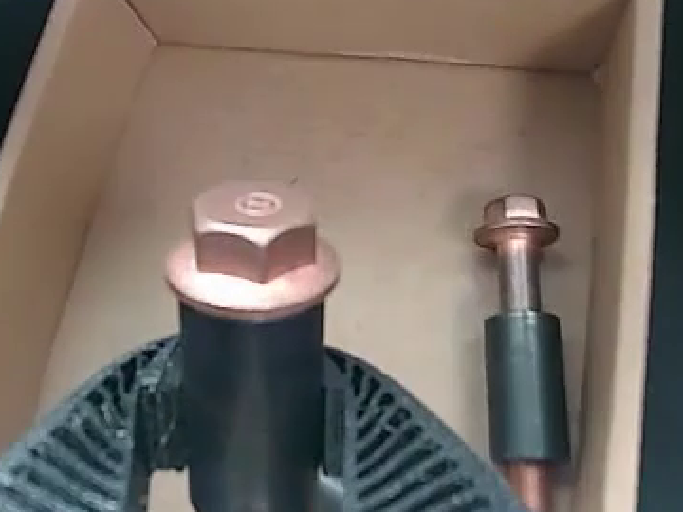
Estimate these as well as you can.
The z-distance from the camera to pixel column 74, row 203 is 0.252 metres.
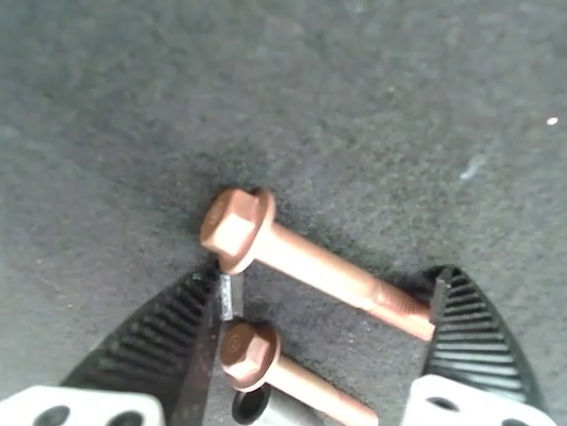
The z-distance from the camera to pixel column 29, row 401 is 0.072 metres.
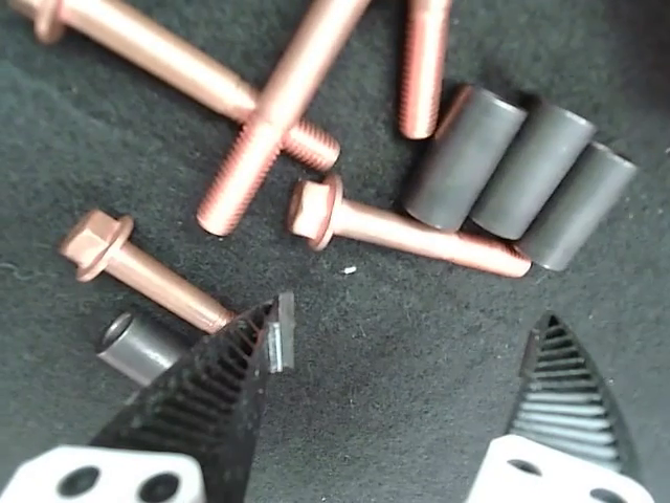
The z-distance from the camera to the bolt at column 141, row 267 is 0.128 metres.
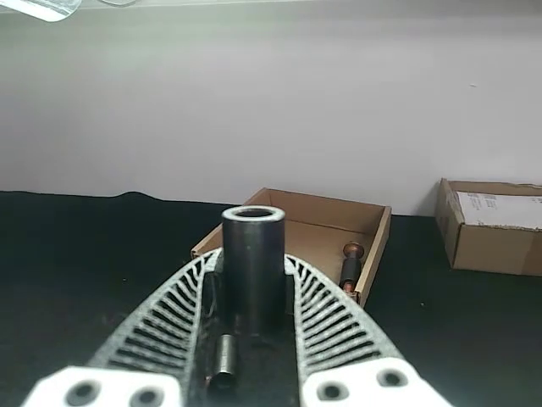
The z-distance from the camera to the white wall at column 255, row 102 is 0.460 metres.
